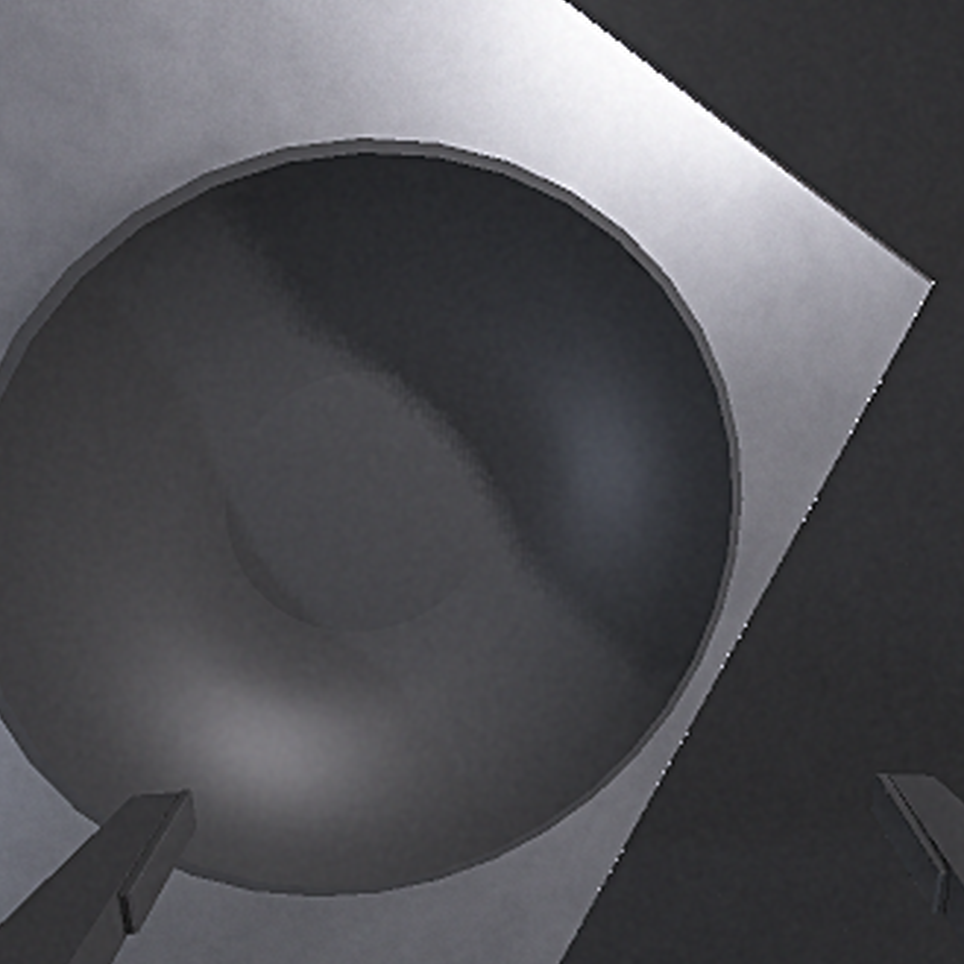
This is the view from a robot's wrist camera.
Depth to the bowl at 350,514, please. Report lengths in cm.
28 centimetres.
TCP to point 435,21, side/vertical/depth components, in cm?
Left 3 centimetres, then up 13 centimetres, then forward 16 centimetres.
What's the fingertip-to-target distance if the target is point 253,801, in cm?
16 centimetres.
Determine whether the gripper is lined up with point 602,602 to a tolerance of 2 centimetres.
No.
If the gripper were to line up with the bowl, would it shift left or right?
Left.
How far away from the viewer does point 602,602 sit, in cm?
30 centimetres.
